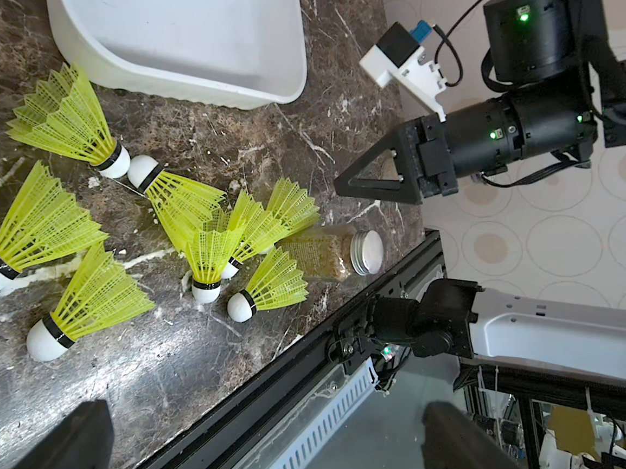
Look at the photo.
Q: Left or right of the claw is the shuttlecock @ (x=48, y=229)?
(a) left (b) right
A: (a)
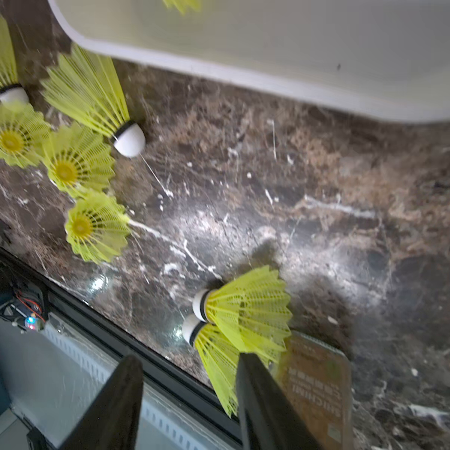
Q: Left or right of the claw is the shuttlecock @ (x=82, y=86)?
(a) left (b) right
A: (a)
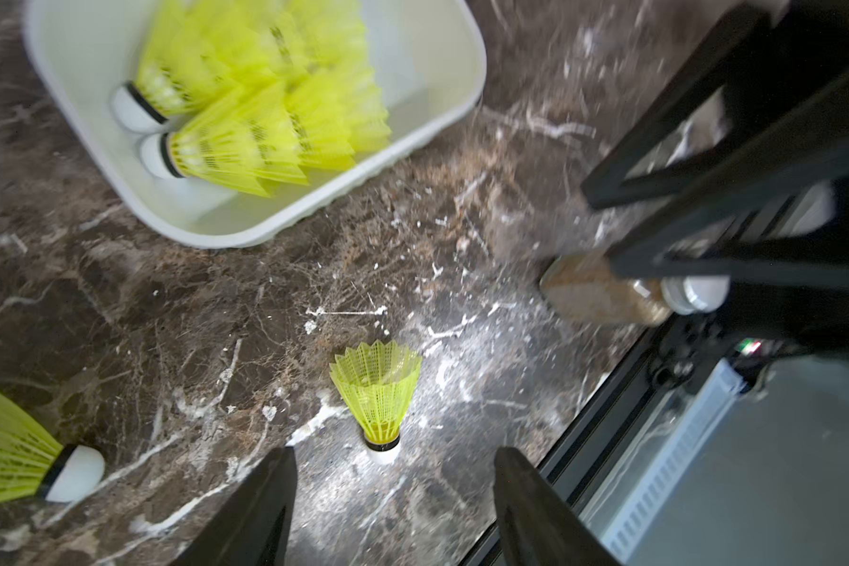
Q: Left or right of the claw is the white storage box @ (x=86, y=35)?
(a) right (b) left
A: (b)
